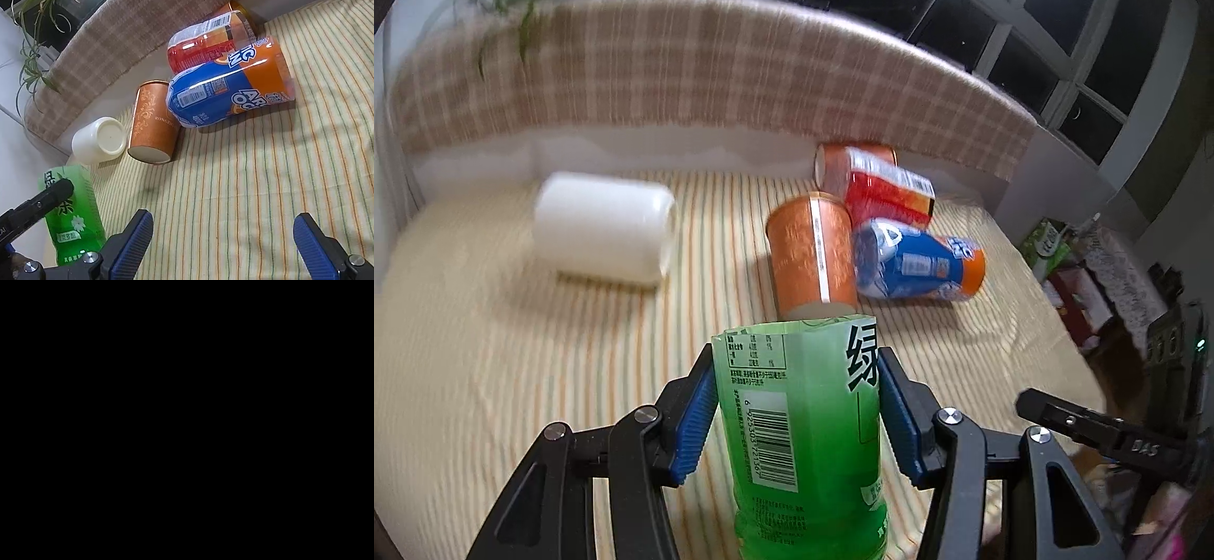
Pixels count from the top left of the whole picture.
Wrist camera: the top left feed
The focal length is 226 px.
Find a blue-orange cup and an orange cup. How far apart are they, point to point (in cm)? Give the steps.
Blue-orange cup: pixel (229, 88), depth: about 19.7 cm
Orange cup: pixel (154, 124), depth: about 24.3 cm
Difference in the image plane: about 8.6 cm
Depth difference = 24.3 - 19.7 = 4.6 cm
Straight-line distance = sqrt(difference in the image plane^2 + depth difference^2) = sqrt(8.6^2 + 4.6^2) = 9.8 cm
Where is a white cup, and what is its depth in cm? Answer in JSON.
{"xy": [98, 140], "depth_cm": 31.1}
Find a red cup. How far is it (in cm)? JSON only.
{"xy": [207, 44], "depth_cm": 23.5}
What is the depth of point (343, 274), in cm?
6.4
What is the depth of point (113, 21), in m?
0.307
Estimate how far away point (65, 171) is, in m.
0.182
